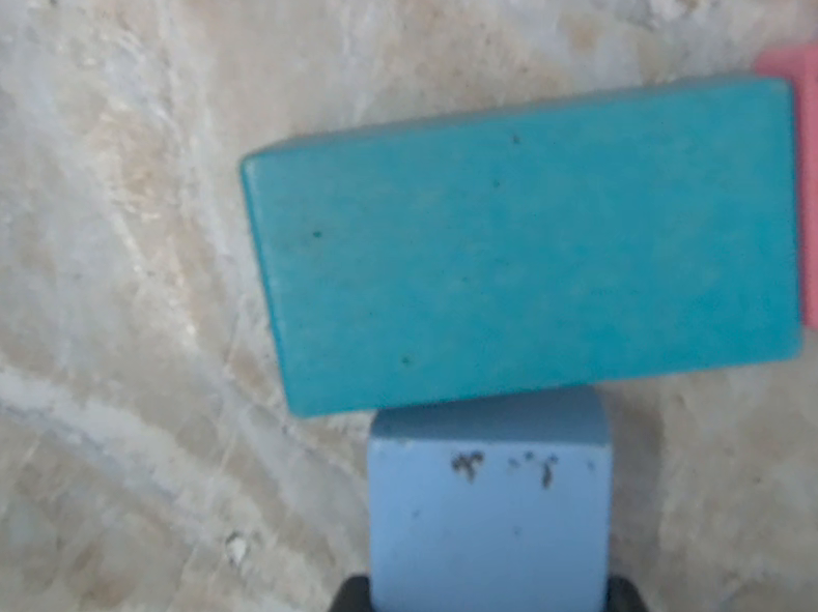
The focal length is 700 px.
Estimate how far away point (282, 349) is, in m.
0.080
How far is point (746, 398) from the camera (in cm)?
9.7
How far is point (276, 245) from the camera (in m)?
0.077
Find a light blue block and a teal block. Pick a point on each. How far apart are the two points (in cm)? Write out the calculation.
Light blue block: pixel (487, 476), depth ≈ 8.0 cm
Teal block: pixel (542, 243), depth ≈ 7.7 cm
Gap in the image plane ≈ 2.6 cm
Depth gap = 8.0 − 7.7 = 0.3 cm
Total distance = √(gap in the image plane² + depth gap²) = √(2.6² + 0.3²) = 2.6 cm
